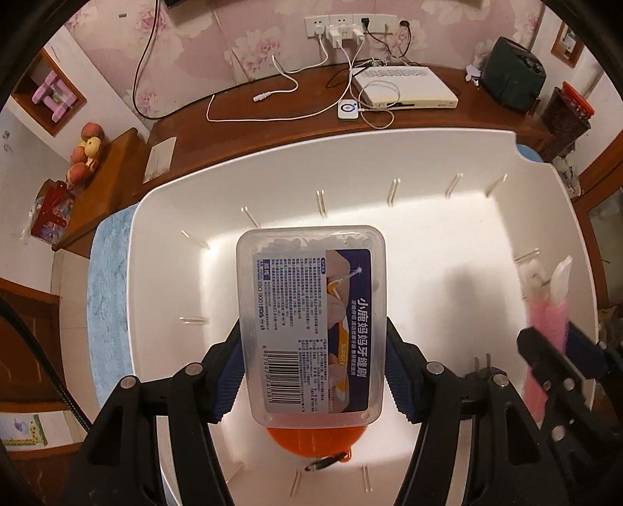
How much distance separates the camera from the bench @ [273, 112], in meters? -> Close to 0.651 meters.
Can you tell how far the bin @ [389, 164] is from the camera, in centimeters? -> Close to 15.0 centimeters.
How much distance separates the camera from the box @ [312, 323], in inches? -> It's about 3.5 inches away.
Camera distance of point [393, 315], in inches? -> Depth: 7.0 inches.
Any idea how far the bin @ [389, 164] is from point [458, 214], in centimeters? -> ~9.5 centimeters
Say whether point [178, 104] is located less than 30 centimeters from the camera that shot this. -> No
